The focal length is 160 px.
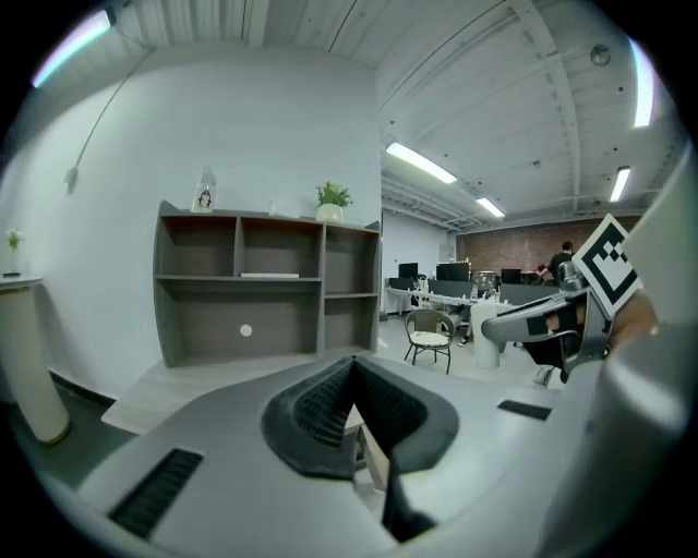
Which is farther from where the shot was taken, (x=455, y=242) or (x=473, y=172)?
(x=455, y=242)

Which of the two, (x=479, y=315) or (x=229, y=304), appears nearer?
(x=479, y=315)

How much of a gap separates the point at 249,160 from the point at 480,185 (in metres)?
3.747

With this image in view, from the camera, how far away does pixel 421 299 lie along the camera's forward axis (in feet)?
9.406

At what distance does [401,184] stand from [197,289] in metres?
3.111

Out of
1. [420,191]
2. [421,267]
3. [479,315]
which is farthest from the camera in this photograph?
[421,267]

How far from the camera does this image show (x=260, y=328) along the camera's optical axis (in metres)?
0.609

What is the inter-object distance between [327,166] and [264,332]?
0.809 m

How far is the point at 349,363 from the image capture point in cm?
9.8

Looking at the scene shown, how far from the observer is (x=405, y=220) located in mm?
4053

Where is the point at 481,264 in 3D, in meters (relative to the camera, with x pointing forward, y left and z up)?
(4.132, -3.995, 0.376)

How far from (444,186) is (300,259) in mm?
3350

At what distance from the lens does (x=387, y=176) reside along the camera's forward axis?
249.8 cm

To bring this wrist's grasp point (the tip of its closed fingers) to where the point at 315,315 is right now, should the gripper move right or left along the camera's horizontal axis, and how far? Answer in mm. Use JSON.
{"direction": "left", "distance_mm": 141}

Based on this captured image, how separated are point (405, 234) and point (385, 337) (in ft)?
8.772

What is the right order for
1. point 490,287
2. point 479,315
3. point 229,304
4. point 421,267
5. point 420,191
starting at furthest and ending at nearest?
point 421,267 > point 420,191 > point 490,287 > point 229,304 > point 479,315

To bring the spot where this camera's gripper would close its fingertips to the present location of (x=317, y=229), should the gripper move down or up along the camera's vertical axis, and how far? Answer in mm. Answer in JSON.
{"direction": "up", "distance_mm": 242}

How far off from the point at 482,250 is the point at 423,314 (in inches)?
162.92

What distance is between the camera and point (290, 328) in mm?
658

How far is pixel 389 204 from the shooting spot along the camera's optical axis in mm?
3541

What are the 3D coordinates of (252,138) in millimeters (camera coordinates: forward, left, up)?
(545, 430, 622)

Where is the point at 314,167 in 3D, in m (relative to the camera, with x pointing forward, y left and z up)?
(0.674, 0.156, 0.511)

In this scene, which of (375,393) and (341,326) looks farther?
(341,326)

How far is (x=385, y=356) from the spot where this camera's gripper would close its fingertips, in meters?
0.637

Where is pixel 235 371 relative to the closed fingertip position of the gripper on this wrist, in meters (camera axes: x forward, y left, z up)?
(0.354, 0.406, -0.280)

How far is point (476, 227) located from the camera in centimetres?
415.1

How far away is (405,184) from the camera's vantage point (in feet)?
8.715
